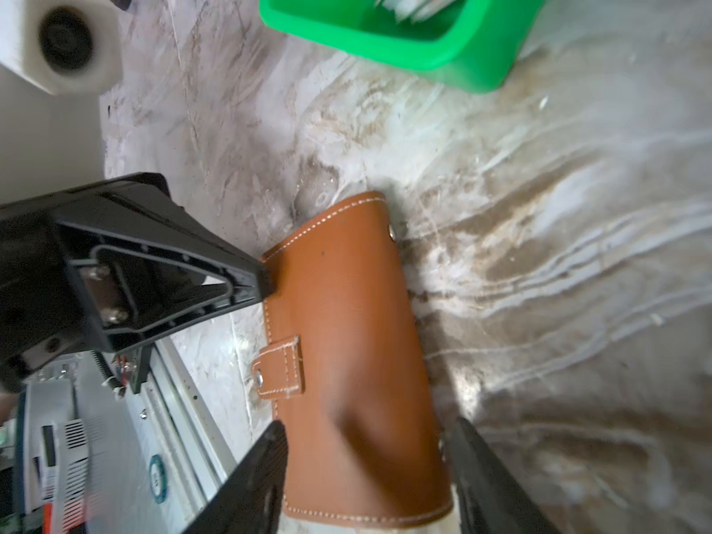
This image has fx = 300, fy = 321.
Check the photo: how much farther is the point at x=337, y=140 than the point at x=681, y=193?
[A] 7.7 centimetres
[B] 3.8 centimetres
[A] 7.7 centimetres
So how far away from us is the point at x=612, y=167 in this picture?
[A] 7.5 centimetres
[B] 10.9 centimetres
[A] 7.5 centimetres
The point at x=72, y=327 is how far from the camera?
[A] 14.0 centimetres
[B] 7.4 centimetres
[A] 14.0 centimetres
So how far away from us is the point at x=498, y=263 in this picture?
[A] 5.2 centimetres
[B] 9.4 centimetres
[B] 9.4 centimetres
